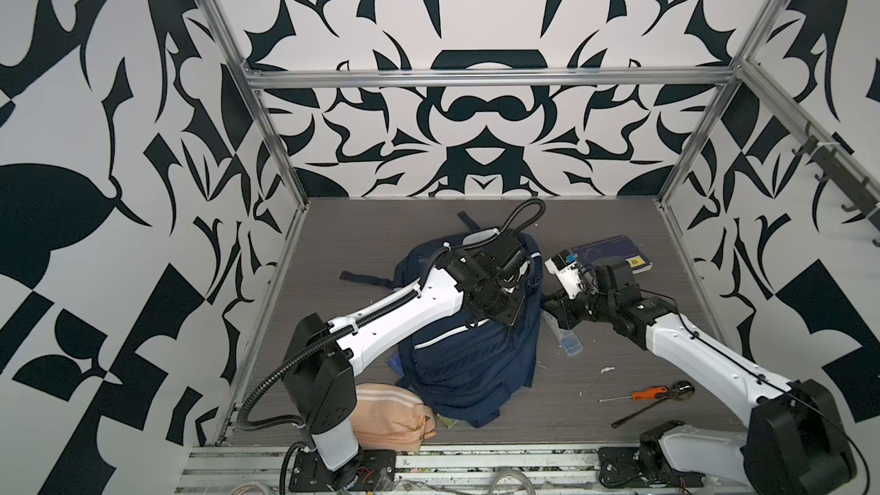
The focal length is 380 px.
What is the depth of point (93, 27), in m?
0.581
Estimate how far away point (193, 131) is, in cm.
78.9
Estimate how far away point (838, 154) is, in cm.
68.3
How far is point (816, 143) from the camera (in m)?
0.703
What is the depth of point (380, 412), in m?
0.814
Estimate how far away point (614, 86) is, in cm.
100.1
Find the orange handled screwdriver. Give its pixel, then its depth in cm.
(640, 395), 83.9 cm
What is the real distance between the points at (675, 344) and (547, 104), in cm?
72.3
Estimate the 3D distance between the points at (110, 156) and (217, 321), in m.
0.425
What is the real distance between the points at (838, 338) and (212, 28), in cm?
139.6
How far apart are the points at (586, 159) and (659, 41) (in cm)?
36.4
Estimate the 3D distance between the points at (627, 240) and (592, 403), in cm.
49.6
